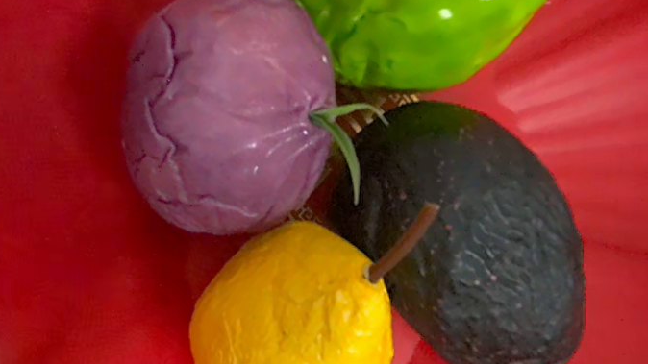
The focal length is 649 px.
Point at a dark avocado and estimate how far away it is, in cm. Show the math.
Position in the image: (477, 249)
Opposite edges: (370, 123), (571, 355)
Size in pixels = sqrt((571 - 370)**2 + (355 - 123)**2) = 307 px
Real size ~ 8.3 cm
Distance from the camera = focal length * real size / size in pixels = 649 * 8.3 / 307 = 17.5 cm
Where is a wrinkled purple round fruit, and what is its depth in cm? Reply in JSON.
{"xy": [227, 106], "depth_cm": 14.2}
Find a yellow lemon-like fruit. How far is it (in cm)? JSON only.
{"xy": [287, 337], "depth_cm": 14.9}
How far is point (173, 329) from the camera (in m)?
0.183
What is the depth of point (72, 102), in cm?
16.8
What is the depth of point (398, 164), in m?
0.165
